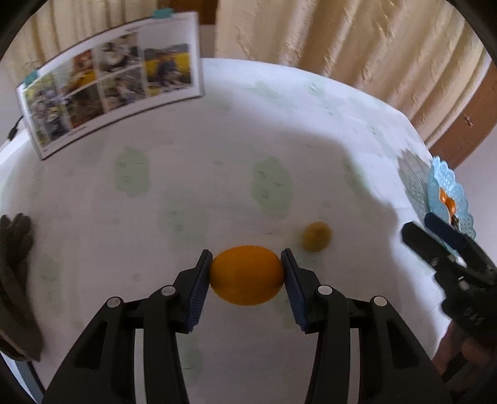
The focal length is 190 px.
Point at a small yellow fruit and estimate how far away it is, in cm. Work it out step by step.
Position in the image: (316, 236)
Edges: (308, 251), (324, 222)
Span in pixels = √((324 - 308)² + (251 - 222)²) = 33 px
Real span ≈ 3.0 cm
Distance = focal length · real span / span in pixels = 190 · 3.0 / 33 = 17.3 cm
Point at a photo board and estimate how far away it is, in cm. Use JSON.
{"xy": [108, 80], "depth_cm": 16.4}
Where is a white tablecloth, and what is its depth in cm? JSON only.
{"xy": [186, 186], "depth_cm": 18.1}
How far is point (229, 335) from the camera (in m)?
0.127
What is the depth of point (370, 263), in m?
0.171
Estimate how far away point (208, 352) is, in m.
0.117
